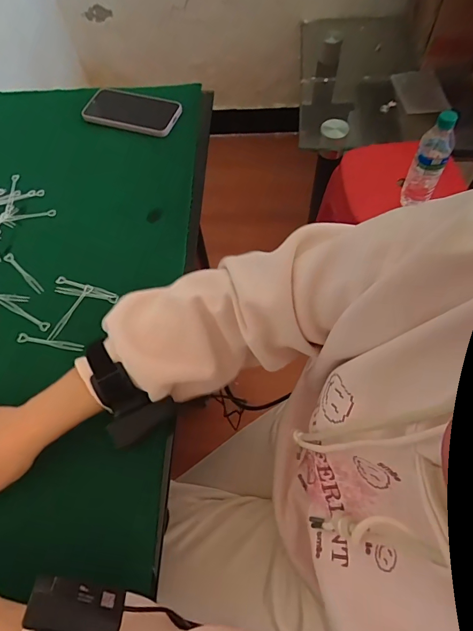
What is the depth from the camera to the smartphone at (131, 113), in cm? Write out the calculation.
Edges: (87, 102), (177, 121)
True size across the line of sight ≈ 15.6 cm
Size in pixels = sqrt((177 - 87)^2 + (121 - 102)^2) = 92 px
Focal length ≈ 400 px
Depth = focal length * true size / size in pixels = 400 * 15.6 / 92 = 67.8 cm
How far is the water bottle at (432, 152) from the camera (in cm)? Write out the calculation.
Edges: (450, 109), (412, 204)
True size across the line of sight ≈ 21.7 cm
Size in pixels = sqrt((450 - 412)^2 + (204 - 109)^2) = 102 px
Depth = focal length * true size / size in pixels = 400 * 21.7 / 102 = 85.1 cm
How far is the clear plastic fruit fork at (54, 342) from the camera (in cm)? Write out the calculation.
Edges: (17, 337), (84, 348)
True size across the line of sight ≈ 8.3 cm
Size in pixels = sqrt((84 - 17)^2 + (348 - 337)^2) = 68 px
Depth = focal length * true size / size in pixels = 400 * 8.3 / 68 = 48.8 cm
